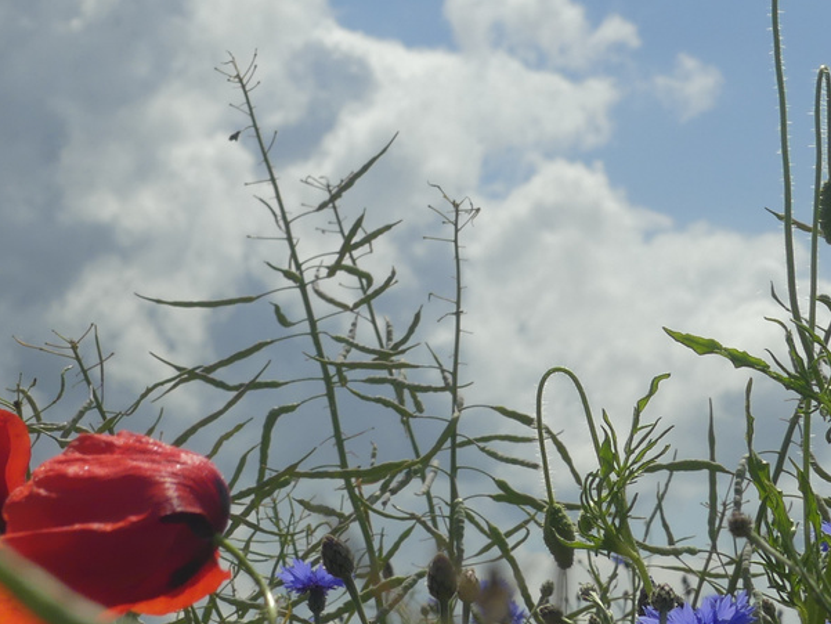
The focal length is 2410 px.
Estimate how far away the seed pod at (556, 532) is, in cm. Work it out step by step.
Opposite edges: (555, 502), (563, 570)
Real span ≈ 2.1 cm
Apparent span = √((563 − 555)² + (570 − 502)²) = 68 px
Depth = focal length × real span ÷ apparent span = 2410 × 2.1 ÷ 68 = 74.4 cm
